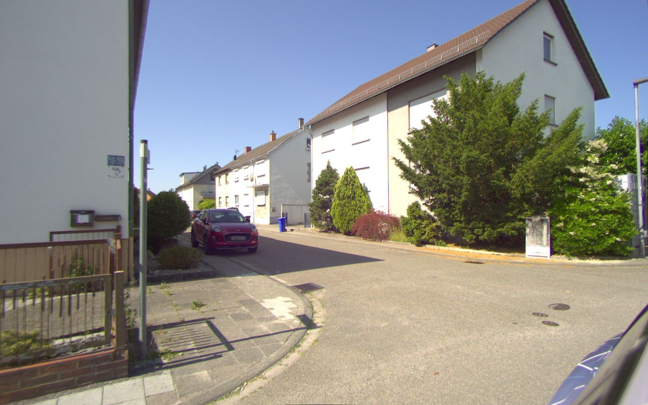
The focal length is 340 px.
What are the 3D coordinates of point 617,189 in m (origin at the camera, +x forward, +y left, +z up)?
(9.51, -8.45, 0.24)

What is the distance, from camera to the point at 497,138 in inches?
428

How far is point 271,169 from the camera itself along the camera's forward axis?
1233 inches

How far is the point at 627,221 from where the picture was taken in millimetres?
9194

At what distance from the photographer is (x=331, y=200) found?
776 inches

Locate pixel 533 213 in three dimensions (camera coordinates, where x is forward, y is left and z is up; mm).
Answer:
(11747, -7497, -493)

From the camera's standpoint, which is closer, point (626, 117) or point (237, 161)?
point (626, 117)

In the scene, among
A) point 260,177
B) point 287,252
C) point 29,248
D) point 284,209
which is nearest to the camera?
point 29,248

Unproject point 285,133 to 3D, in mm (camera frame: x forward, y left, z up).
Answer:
(37592, 3905, 7003)

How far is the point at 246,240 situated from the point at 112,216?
17.2 ft

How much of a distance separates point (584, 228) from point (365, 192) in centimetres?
1026

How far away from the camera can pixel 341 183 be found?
1798 cm

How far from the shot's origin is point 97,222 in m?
6.36

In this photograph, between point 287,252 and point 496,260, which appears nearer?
point 496,260

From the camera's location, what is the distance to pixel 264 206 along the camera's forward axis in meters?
32.3

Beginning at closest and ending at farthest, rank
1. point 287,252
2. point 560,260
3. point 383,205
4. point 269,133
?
point 560,260
point 287,252
point 383,205
point 269,133

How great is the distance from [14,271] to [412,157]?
11164 millimetres

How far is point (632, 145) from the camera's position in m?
15.9

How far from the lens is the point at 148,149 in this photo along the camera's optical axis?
360 cm

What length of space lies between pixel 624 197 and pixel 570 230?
5.37 feet

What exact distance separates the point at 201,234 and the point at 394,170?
9731mm

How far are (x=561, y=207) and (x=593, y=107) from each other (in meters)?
11.7
